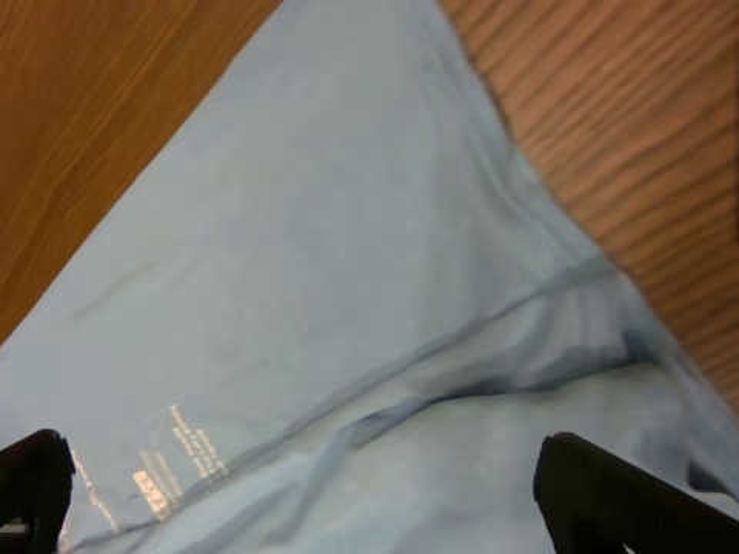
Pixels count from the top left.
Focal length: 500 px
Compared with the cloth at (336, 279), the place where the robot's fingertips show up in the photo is lower.
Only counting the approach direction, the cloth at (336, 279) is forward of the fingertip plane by 16.9 centimetres.
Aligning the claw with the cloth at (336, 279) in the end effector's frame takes 1.6 centimetres right and 4.1 centimetres down.
